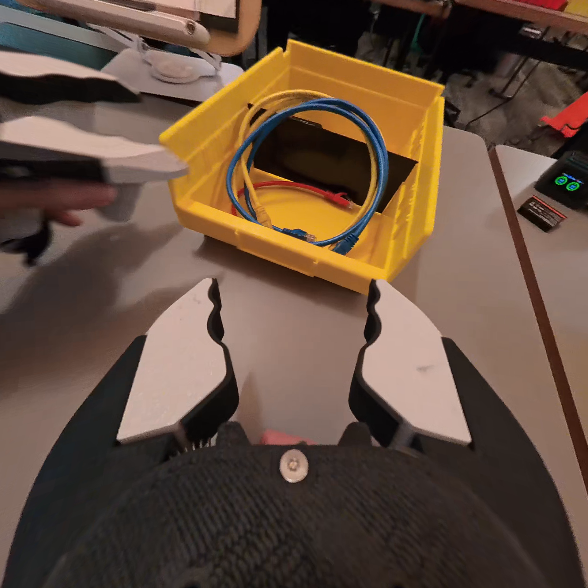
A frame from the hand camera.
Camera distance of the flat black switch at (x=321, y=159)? roughly 29.6 cm
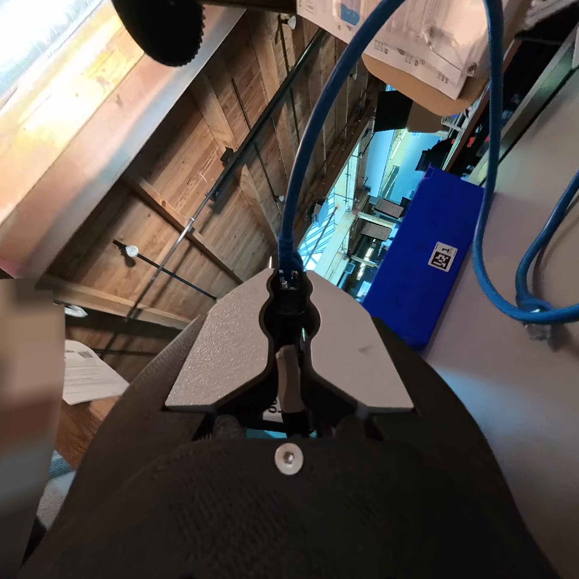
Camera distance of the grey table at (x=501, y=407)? roughly 15.1 cm
